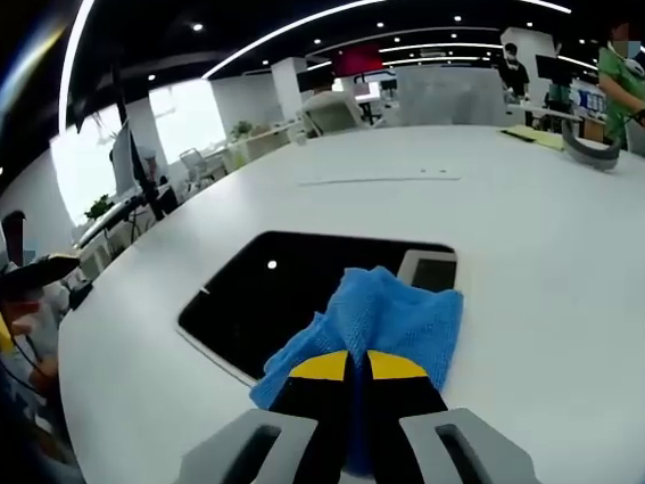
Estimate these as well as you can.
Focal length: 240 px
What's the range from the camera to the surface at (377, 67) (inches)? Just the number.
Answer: 83.5
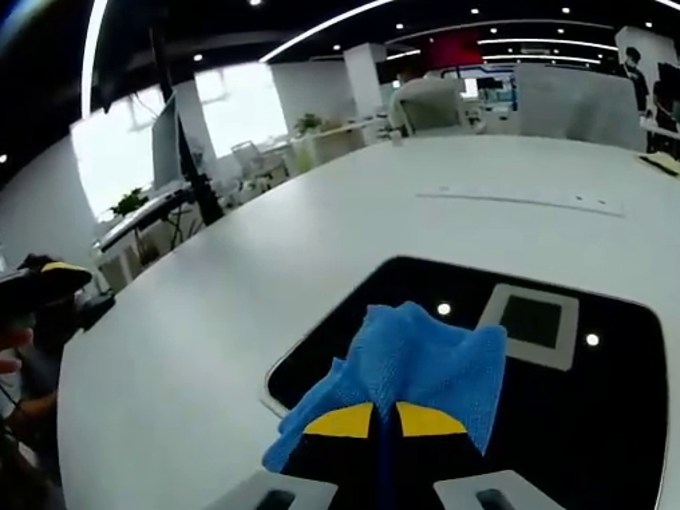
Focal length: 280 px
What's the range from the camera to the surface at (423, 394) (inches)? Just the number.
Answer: 4.2
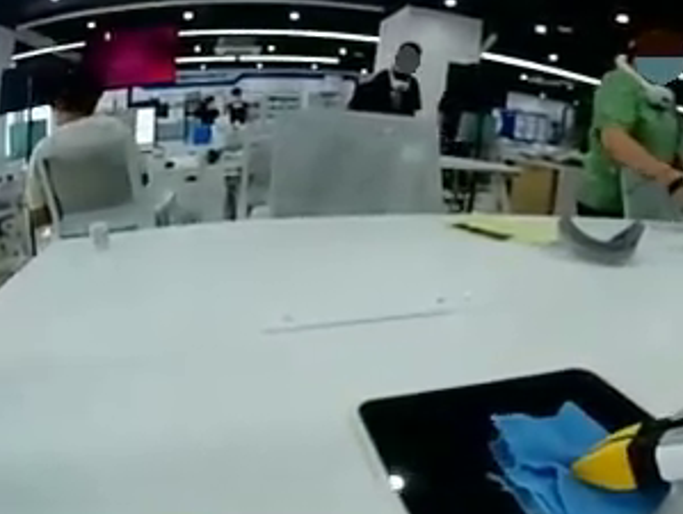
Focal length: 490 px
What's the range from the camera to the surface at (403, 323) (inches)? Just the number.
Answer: 21.4
